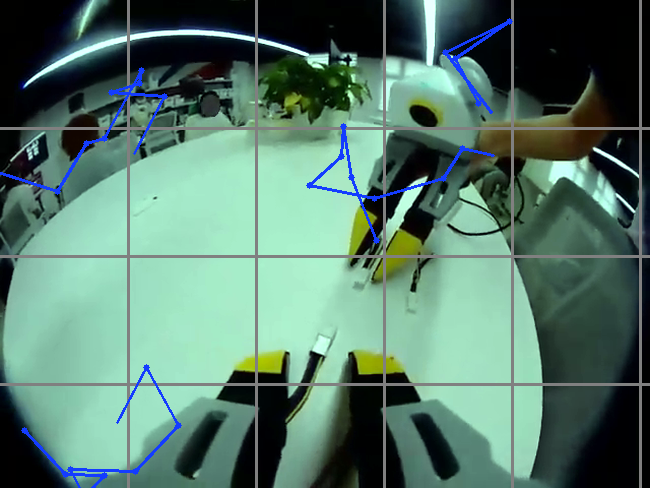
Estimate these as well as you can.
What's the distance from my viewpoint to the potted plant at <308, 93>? 20.8 in
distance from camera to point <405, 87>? 4.6 in
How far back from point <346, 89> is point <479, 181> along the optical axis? 69.1 in
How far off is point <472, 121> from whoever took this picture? 4.3 in
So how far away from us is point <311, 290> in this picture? 6.8 in
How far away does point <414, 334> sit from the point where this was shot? 5.7 in
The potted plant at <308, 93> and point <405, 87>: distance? 22.0 in
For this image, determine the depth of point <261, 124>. 24.1 in
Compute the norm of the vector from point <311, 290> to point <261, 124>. 26.1 in
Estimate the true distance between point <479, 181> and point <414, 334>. 125.7 in
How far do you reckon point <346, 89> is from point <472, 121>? 24.1 in
